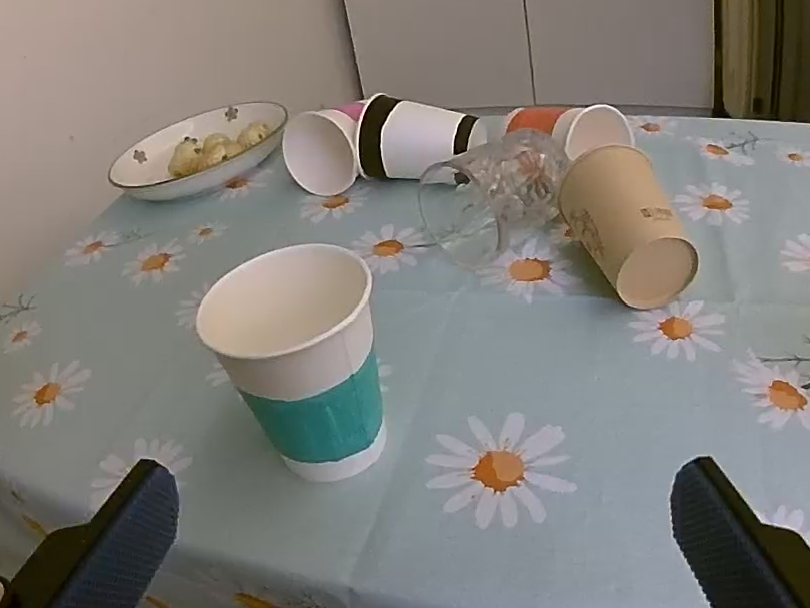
Operator: Would a person carrying the tan paper cup at column 619, row 213 over to the white cup at column 285, row 322 have to move it toward the right or the left side of the photo? Answer in JSON.
Robot: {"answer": "left"}
Operator: If the tan paper cup at column 619, row 213 were slid to the white cup at column 285, row 322, which way would it move in the image, down or up? Answer in JSON.
Robot: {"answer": "down"}
Operator: So the gripper opens to 3 cm. Is the white cup at column 285, row 322 narrow enough for it? Answer in JSON.
Robot: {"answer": false}
